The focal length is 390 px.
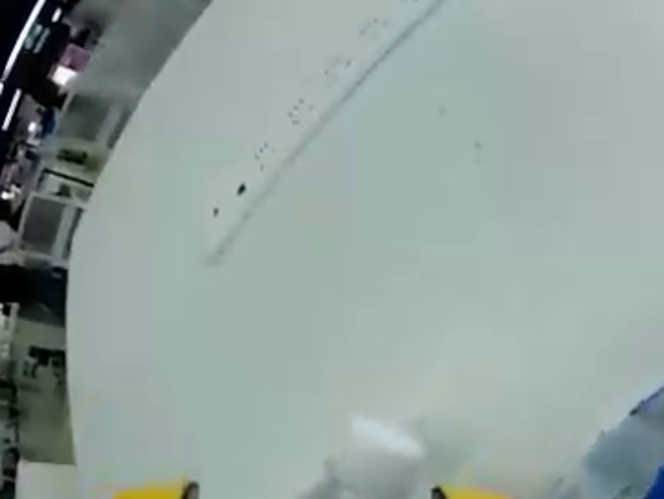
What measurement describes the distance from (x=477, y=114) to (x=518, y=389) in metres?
0.13

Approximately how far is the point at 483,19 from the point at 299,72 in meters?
0.15

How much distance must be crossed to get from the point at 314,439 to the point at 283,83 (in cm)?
26.9

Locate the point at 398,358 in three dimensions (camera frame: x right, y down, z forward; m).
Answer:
(0.030, 0.047, 0.160)

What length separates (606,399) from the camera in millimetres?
100

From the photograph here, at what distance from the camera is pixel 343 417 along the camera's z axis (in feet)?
0.55

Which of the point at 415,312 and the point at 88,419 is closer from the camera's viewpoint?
the point at 415,312

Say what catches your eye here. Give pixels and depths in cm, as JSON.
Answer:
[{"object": "white table", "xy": [567, 151], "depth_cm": 13.8}]

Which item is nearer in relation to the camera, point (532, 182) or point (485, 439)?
point (485, 439)

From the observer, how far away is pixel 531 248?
0.14 metres

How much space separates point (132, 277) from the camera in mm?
402

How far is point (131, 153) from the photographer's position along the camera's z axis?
23.14 inches

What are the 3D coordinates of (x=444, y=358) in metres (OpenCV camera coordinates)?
(0.046, 0.043, 0.147)

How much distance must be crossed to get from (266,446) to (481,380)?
0.416ft

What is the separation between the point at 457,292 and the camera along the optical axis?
0.15m

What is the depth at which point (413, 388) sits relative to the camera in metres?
0.15

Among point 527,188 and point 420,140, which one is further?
point 420,140

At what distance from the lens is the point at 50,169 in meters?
2.65
